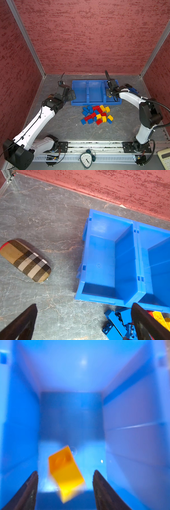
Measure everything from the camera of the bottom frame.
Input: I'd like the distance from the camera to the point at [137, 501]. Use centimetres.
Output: around 12.0 cm
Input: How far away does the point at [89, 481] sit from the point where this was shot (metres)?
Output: around 0.179 m
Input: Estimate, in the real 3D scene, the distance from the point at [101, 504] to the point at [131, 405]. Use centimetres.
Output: around 10.1 cm
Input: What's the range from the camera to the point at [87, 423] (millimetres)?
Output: around 190 mm
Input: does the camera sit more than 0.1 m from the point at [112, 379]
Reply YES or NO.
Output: YES
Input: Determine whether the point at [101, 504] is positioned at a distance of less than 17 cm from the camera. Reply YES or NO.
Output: YES
